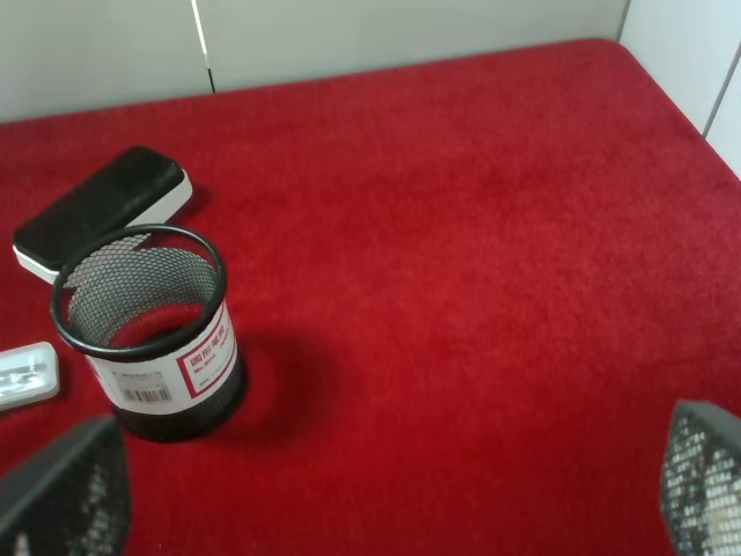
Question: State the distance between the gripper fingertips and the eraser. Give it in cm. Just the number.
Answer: 43.3

